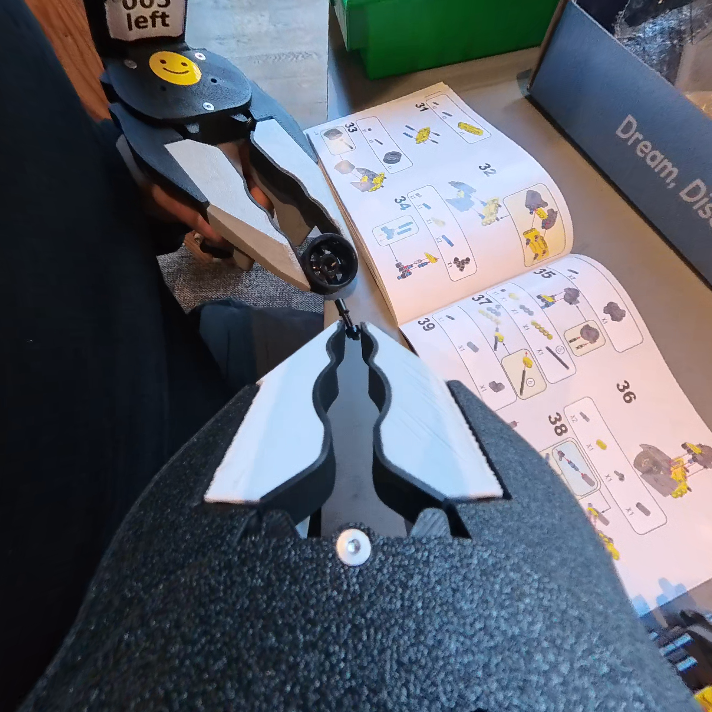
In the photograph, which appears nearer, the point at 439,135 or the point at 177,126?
the point at 177,126

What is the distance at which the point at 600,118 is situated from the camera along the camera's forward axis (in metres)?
0.200

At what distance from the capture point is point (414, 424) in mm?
81

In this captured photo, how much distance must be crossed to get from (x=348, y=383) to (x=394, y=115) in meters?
0.224

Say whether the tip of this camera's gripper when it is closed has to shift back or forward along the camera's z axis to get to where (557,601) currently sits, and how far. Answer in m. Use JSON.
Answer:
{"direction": "back", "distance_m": 0.107}

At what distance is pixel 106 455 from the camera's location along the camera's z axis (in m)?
0.142

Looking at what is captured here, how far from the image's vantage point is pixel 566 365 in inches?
6.67

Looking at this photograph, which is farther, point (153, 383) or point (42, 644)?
point (153, 383)

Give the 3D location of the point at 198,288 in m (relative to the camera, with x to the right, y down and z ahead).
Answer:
(-0.524, -0.225, 0.993)

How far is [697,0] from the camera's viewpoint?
16.3 cm

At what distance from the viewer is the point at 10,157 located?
0.121 meters

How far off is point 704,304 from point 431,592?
257mm

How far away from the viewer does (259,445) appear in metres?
0.075

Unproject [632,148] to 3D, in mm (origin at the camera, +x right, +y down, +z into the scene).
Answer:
(178, -134, 192)

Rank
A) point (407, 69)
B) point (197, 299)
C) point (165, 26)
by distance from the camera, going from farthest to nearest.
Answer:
point (197, 299), point (407, 69), point (165, 26)

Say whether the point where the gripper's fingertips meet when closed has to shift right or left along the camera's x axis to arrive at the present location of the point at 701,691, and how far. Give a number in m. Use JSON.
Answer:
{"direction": "right", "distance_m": 0.126}

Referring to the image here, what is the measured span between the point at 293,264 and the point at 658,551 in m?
0.236

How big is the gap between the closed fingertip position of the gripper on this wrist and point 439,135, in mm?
180

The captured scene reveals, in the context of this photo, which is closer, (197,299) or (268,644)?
(268,644)

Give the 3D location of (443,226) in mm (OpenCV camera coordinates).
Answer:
(55, -82, 188)

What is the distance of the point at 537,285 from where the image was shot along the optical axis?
18.4 cm

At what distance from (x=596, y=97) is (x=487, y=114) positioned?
0.073 meters

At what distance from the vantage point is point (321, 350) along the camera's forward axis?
11.2cm

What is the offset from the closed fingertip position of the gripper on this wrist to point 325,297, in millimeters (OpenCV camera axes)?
(-21, -26, 50)

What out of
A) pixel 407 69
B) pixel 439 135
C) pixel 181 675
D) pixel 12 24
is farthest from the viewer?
pixel 407 69

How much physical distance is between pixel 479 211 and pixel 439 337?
0.086 meters

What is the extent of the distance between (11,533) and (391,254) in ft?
0.681
